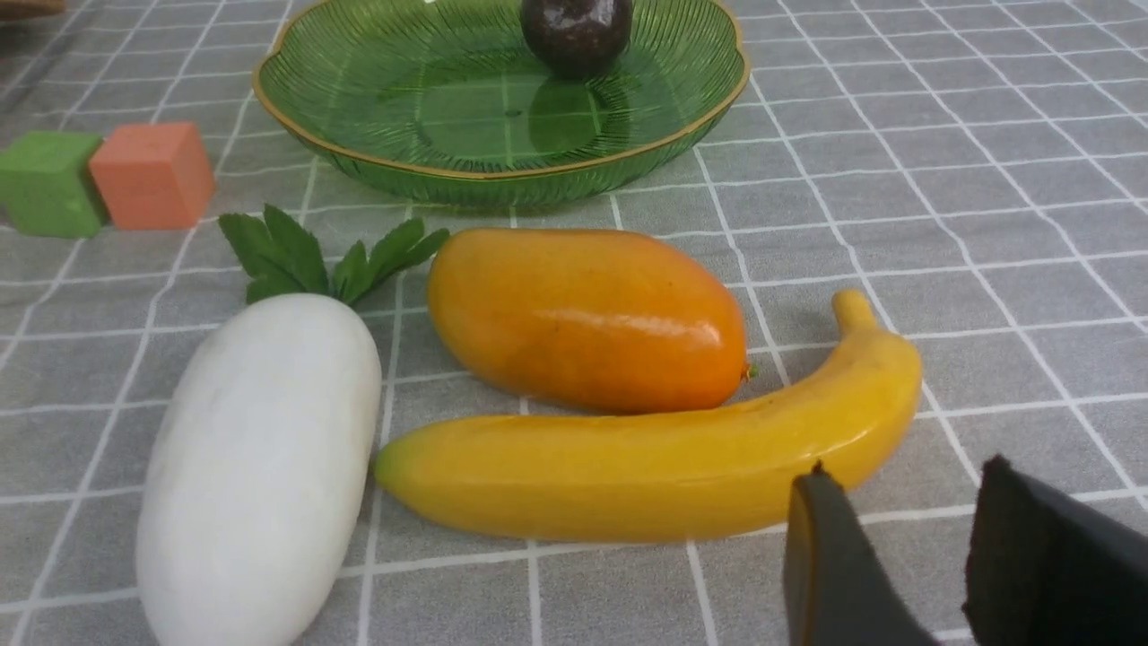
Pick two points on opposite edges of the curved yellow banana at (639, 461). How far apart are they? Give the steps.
True size ≈ 16.0 cm
Opposite edges: (444, 525), (921, 370)
Size in the image = √((921 − 444)² + (525 − 370)²) = 502 px
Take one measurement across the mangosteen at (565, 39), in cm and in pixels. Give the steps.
True size ≈ 5.8 cm
Opposite edges: (525, 39), (629, 39)
Size in the image = 629 − 525 = 104 px
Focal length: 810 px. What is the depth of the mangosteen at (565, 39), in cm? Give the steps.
Distance from the camera = focal length × true size ÷ size in the image = 810 × 5.8 ÷ 104 = 45.2 cm
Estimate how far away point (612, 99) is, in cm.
46.5
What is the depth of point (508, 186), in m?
0.351
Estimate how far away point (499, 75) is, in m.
0.486
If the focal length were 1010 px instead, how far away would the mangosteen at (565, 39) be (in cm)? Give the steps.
Distance from the camera = focal length × true size ÷ size in the image = 1010 × 5.8 ÷ 104 = 56.3 cm
